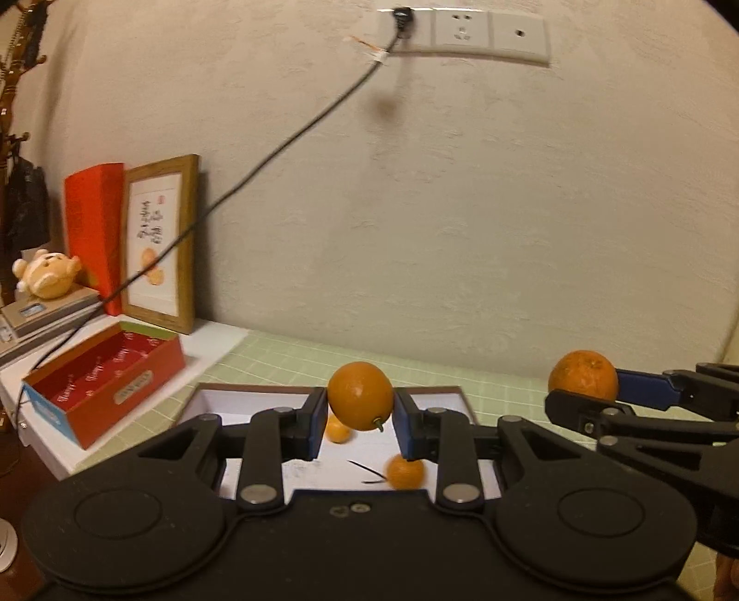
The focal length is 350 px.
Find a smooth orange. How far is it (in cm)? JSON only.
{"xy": [583, 372], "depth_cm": 15.2}
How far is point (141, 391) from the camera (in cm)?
40.5
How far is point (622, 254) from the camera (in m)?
0.411
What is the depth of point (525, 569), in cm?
3.9
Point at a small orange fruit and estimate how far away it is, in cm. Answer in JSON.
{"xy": [360, 393], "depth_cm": 14.2}
